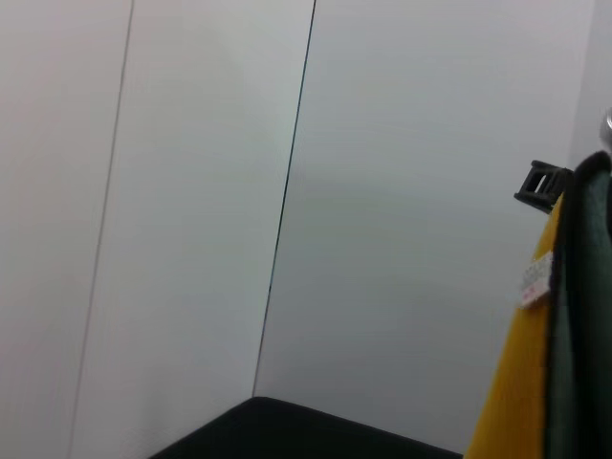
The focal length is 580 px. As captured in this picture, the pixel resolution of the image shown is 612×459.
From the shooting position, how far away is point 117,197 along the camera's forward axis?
55.8cm

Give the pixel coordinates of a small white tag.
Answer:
(535,277)

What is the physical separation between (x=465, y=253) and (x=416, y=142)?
0.541 feet

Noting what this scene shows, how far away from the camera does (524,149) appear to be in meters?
0.756

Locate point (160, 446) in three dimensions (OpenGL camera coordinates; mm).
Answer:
(-175, -269, -736)

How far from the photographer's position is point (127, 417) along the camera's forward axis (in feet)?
2.168

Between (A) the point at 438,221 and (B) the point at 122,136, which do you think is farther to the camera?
(A) the point at 438,221

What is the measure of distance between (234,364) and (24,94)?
529 mm

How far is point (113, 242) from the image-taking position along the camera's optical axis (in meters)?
0.567

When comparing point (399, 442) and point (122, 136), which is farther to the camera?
point (399, 442)

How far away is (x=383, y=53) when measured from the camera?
2.619 ft

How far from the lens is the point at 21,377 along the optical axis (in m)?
0.509

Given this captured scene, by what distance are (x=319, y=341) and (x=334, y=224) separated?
0.179m

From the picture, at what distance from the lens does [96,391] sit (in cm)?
60.3

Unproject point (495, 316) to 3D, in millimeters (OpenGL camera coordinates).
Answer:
(264, -114, -788)

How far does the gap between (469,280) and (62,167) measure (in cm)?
53.8

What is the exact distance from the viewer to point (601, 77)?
2.356ft

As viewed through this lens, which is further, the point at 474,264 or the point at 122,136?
the point at 474,264
